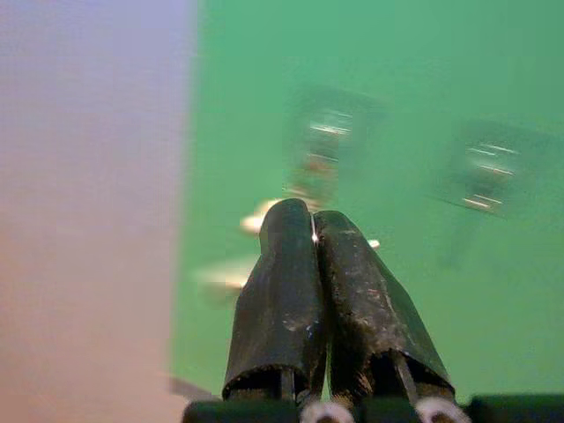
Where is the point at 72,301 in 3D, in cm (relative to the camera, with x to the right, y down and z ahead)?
(-21.2, 9.6, 36.0)

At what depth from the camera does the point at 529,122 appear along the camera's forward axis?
19.0cm

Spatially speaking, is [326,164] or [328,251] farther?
[326,164]

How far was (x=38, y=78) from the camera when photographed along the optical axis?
0.857ft

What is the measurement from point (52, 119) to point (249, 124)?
163 mm

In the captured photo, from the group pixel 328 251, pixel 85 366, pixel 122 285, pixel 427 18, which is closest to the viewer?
pixel 328 251

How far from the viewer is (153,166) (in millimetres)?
265

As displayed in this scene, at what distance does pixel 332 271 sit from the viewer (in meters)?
0.067

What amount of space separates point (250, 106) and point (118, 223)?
0.159 metres

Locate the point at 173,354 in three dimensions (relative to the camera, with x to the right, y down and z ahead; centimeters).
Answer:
(-10.6, 14.3, 34.6)

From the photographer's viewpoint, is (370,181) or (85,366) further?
(85,366)

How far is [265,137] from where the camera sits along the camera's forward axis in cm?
22.9

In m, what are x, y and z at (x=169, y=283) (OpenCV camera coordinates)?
(-0.097, 0.066, 0.309)

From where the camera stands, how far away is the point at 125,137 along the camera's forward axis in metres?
0.263

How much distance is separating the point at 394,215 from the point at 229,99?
0.128m

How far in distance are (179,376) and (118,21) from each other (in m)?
0.317

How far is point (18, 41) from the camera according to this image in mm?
252

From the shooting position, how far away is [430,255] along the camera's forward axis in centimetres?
23.3

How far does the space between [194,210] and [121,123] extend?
0.081m

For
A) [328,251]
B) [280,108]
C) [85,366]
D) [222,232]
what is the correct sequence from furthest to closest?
[85,366]
[222,232]
[280,108]
[328,251]

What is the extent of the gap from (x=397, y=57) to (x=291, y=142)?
0.077m

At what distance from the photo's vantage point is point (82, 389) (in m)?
0.423

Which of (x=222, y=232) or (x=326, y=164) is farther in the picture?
(x=222, y=232)
